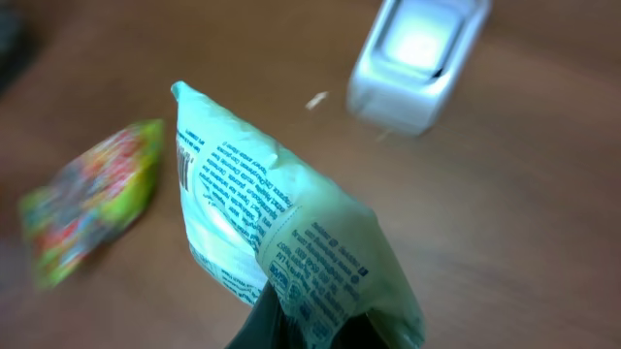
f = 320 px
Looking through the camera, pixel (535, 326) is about 282 millimeters away.
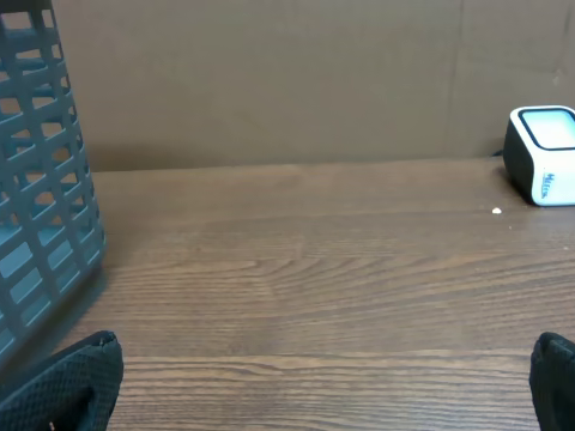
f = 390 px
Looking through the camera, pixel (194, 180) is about 609 millimeters away.
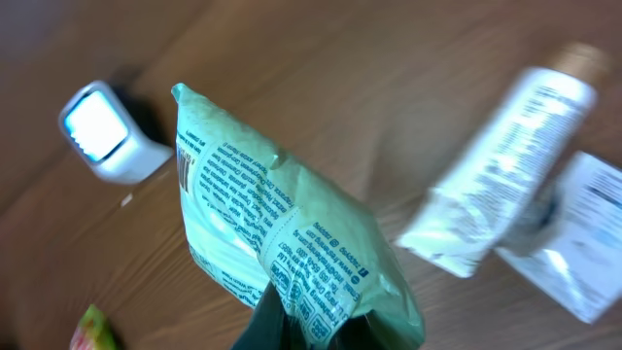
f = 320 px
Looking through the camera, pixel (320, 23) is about 374 millimeters away.
